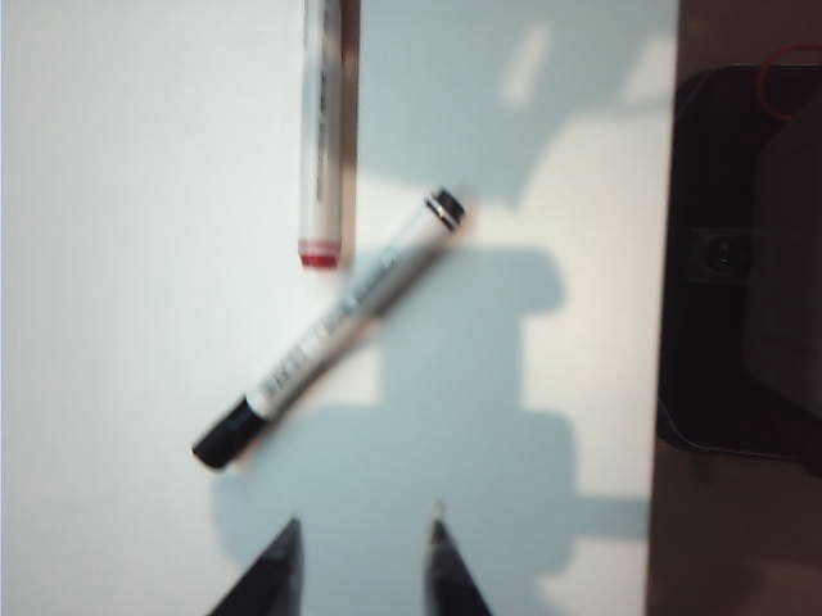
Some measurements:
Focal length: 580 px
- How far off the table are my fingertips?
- 13.6 centimeters.
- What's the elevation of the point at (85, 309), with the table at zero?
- 0.0 centimeters.
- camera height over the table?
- 22.7 centimeters.
